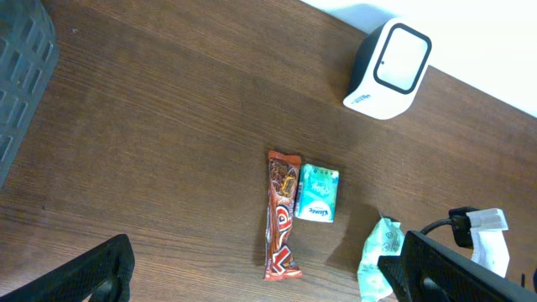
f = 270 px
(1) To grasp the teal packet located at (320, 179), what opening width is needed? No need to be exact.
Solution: Around 6 cm, I'd say.
